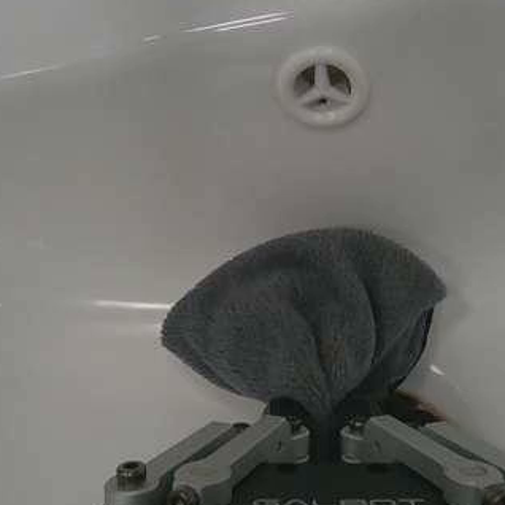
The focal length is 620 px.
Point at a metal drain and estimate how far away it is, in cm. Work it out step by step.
Pixel: (319, 83)
Endpoints: (277, 87), (367, 87)
Apparent span = 367 - 277 = 90 px
Real span ≈ 2.9 cm
Distance from the camera = focal length * real span / apparent span = 620 * 2.9 / 90 = 20.0 cm
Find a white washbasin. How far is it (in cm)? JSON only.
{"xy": [48, 134], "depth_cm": 22.3}
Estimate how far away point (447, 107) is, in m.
0.197
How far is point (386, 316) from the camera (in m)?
0.194
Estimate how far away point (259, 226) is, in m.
0.240
